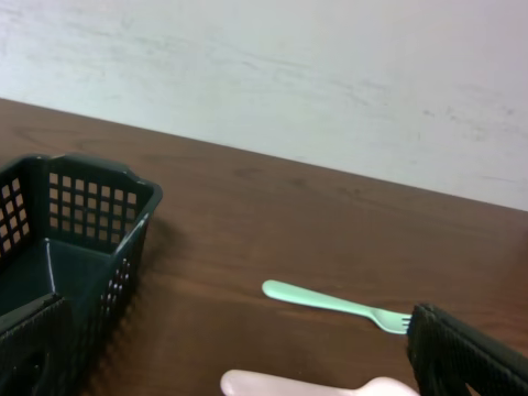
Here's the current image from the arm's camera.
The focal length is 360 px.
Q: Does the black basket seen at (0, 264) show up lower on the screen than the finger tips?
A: No.
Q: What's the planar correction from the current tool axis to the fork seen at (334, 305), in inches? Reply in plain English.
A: It's 3.6 in right and 6.6 in down.
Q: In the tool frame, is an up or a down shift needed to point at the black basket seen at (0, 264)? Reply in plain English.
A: You'd move down.
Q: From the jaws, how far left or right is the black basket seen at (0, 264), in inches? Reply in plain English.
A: 7.7 in left, roughly.
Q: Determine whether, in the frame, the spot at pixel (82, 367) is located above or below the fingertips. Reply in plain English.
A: The spot at pixel (82, 367) appears below the fingertips in the frame.
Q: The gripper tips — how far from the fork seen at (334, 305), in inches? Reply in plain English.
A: About 10.8 in straight-line.
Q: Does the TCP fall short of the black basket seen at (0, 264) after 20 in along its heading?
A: no
